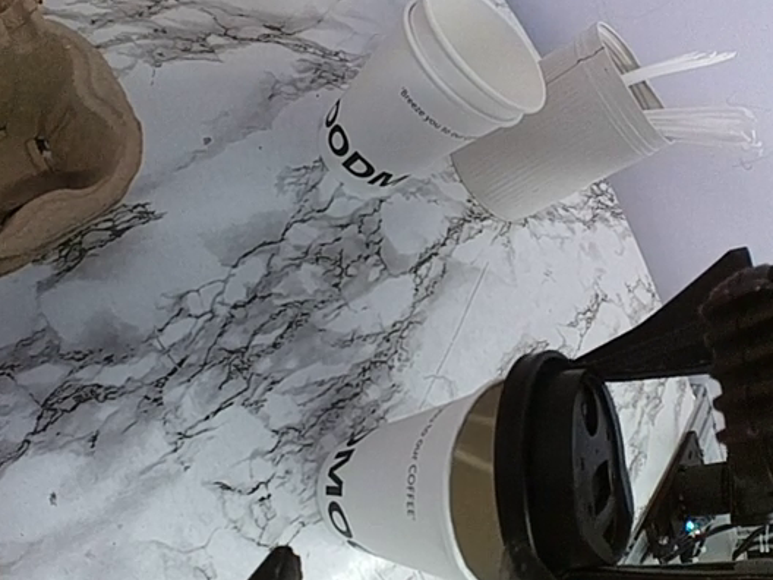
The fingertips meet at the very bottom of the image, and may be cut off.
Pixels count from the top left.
Q: lateral offset of the brown cup carrier near (30,135) from the end effector's fingertips. Roughly is fine. Tell me briefly.
Maybe 17 cm left.
If we only count the gripper's forward direction, how far is the brown cup carrier near (30,135) from the fingertips? Roughly is fine. Tell me briefly.
13 cm along the approach axis.
In the wrist camera image, does the gripper need to move up or down to point straight at the brown cup carrier near (30,135)? Tell me briefly.
Go up.
